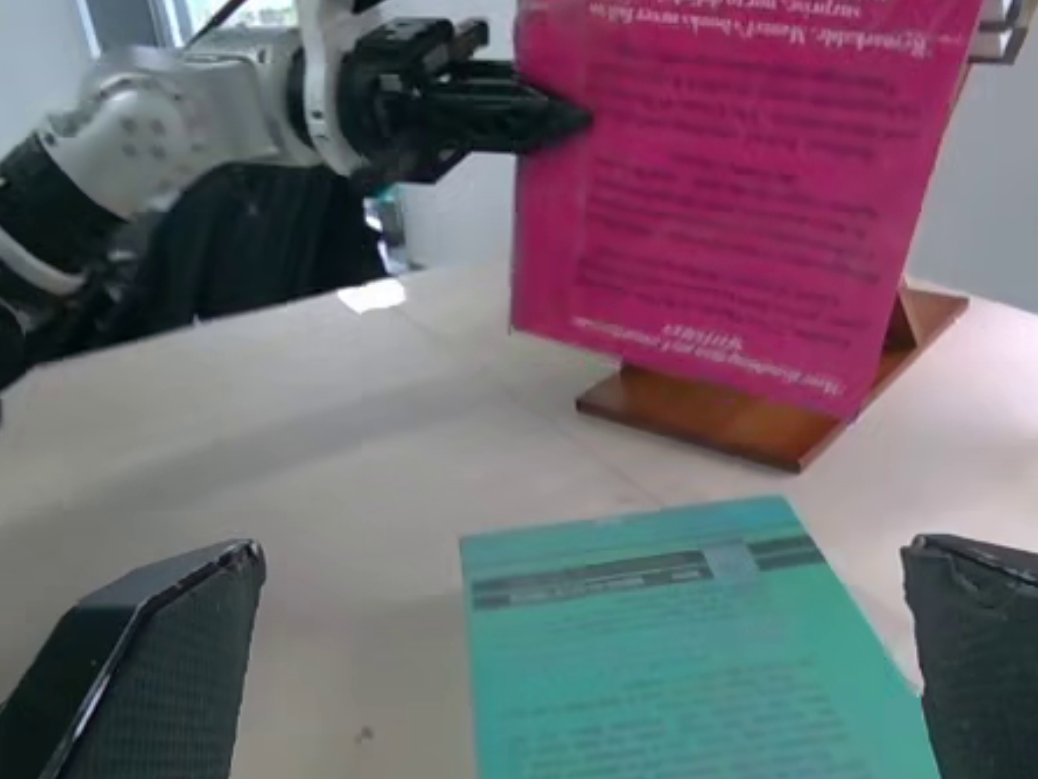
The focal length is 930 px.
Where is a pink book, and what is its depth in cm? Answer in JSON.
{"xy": [761, 64], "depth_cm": 34.5}
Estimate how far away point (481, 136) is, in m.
0.395
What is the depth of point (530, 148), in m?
0.396
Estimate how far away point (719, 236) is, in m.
0.382
